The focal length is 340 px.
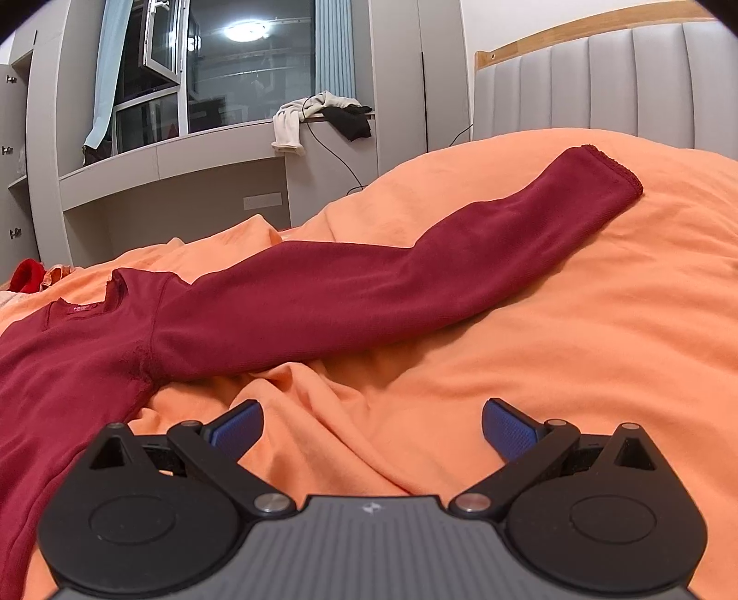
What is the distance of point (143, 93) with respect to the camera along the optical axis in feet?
5.358

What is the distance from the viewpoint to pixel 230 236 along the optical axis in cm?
49.5

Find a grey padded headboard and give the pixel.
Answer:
(622,83)

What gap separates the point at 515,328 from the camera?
189 mm

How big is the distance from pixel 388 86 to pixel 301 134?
52.3 centimetres

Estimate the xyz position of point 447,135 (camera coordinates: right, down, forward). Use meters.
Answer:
(0.406, -1.033, 1.652)

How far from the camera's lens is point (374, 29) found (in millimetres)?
1324

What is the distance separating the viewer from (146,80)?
1557mm

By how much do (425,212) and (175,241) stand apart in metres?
1.106

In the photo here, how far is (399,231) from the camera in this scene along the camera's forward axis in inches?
11.40

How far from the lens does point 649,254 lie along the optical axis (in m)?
0.176

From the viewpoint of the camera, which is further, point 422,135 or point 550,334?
point 422,135

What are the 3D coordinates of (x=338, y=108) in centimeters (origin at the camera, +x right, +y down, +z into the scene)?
(-17.9, -109.6, 149.9)

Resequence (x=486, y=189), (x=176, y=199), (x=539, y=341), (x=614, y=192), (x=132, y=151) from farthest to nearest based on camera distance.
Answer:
(x=176, y=199) > (x=132, y=151) > (x=486, y=189) > (x=614, y=192) > (x=539, y=341)

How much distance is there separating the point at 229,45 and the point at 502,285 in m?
2.835

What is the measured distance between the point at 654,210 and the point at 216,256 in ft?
1.586

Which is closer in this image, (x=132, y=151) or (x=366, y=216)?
(x=366, y=216)

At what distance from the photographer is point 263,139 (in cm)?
147.7
